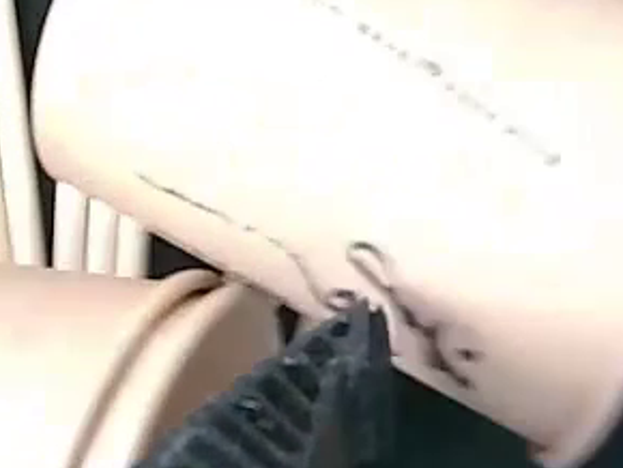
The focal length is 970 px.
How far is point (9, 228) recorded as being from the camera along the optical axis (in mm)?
195

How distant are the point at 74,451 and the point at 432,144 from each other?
0.06 m

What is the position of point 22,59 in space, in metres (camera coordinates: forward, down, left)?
(0.195, -0.033, 0.054)

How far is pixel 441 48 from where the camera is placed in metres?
0.13

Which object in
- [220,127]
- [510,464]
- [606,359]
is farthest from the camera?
[510,464]

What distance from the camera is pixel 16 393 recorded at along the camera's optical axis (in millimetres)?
135

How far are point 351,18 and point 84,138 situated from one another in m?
0.05

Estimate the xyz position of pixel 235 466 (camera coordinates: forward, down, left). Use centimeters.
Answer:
(10.6, 2.5, 0.8)

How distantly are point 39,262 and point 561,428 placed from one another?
0.351 feet

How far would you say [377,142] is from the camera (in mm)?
133

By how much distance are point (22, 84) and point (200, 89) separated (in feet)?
0.21

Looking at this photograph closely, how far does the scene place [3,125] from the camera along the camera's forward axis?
0.19 m

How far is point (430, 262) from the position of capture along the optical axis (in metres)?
0.13

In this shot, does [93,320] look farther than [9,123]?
No

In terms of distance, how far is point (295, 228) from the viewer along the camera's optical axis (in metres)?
0.14

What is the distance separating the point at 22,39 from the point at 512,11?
10.3 centimetres

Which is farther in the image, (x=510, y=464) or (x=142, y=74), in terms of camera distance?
(x=510, y=464)

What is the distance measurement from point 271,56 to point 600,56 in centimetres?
4.6

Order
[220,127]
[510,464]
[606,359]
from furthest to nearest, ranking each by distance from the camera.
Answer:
[510,464], [220,127], [606,359]

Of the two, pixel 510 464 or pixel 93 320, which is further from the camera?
pixel 510 464

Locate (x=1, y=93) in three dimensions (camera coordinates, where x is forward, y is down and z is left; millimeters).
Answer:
(194, -27, 58)

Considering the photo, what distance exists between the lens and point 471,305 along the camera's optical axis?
13.1 centimetres

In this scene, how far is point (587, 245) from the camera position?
12.2 cm
